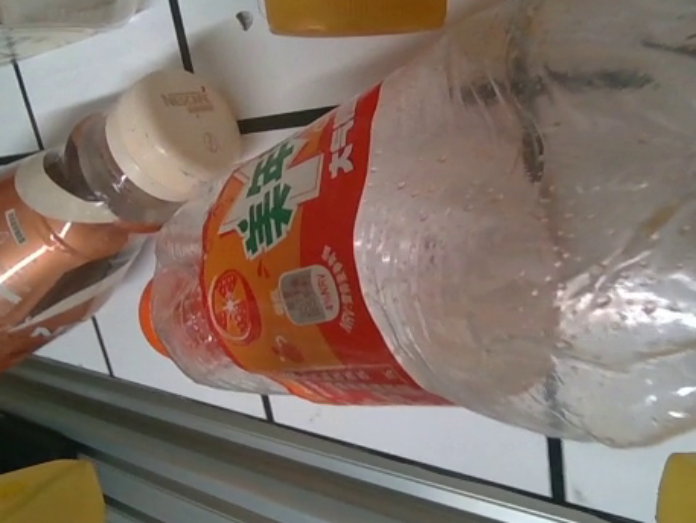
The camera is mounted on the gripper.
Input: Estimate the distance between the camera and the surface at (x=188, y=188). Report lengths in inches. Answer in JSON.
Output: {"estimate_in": 6.2}
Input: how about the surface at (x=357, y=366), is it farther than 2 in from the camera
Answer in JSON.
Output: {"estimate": true}
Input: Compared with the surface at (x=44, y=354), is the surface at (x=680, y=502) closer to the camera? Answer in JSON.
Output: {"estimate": true}
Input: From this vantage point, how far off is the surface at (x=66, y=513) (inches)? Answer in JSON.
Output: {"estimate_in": 3.3}
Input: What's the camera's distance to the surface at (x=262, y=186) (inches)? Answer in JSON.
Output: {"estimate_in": 4.1}
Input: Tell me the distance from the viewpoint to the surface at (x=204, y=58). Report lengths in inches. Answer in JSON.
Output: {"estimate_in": 6.7}
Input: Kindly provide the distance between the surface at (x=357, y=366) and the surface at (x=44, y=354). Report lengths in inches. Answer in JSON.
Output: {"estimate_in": 10.5}
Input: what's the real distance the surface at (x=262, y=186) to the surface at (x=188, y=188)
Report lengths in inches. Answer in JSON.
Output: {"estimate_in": 2.4}
